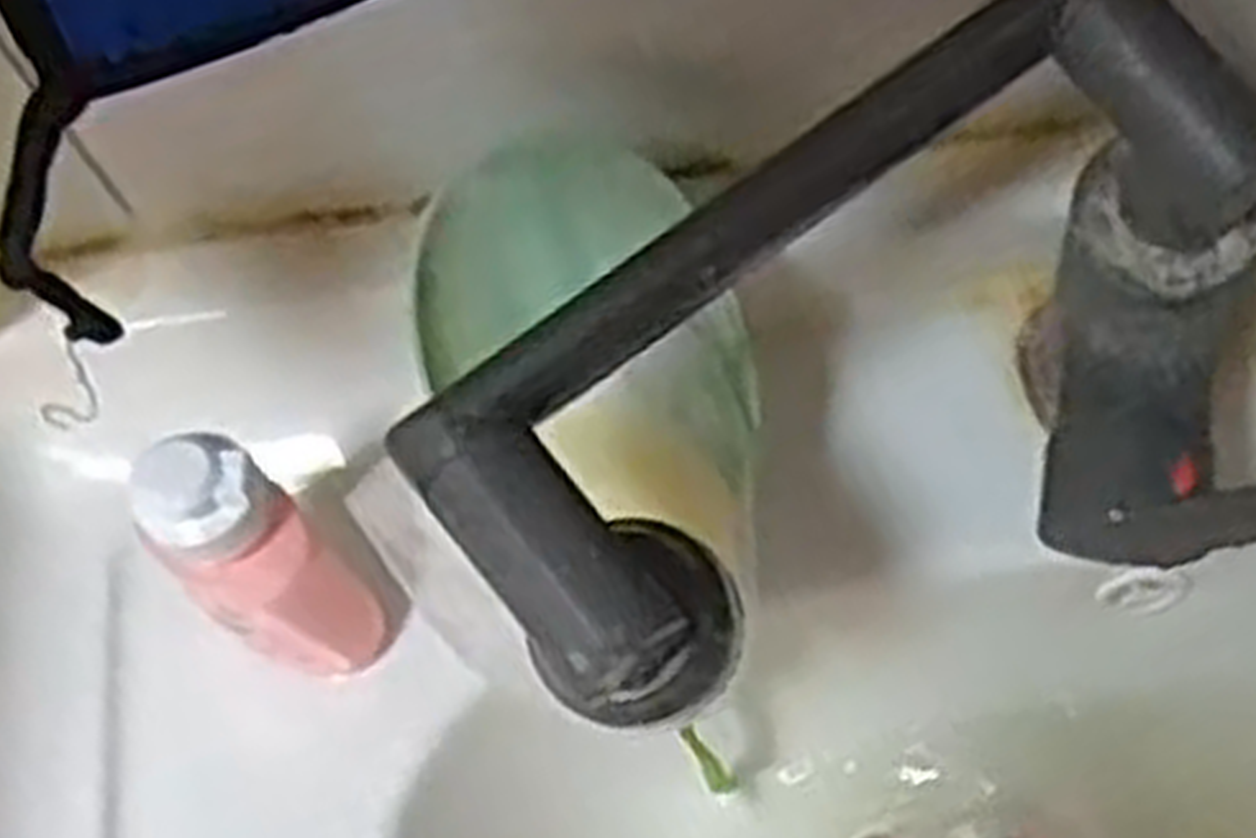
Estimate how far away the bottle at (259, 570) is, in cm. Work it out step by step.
Edges: (147, 447), (358, 673)
True span ≈ 8.1 cm
Apparent span = √((358 − 147)² + (673 − 447)²) = 309 px
Focal length ≈ 1790 px
Depth = focal length × true span ÷ apparent span = 1790 × 8.1 ÷ 309 = 46.9 cm
